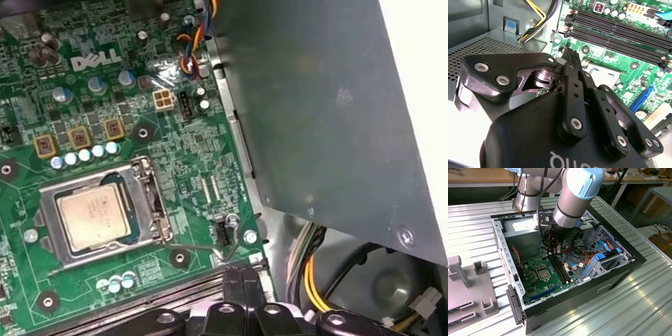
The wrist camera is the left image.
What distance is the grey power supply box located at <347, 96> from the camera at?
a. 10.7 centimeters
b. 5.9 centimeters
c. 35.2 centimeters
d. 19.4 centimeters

a

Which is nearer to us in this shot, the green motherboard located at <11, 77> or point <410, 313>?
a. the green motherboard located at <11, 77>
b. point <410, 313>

a

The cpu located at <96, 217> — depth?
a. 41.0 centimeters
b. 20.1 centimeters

b

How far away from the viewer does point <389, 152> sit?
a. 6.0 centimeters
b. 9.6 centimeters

b

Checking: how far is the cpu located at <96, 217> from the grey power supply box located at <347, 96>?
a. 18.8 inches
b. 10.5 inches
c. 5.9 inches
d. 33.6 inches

c

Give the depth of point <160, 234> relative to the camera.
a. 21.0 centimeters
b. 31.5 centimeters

a

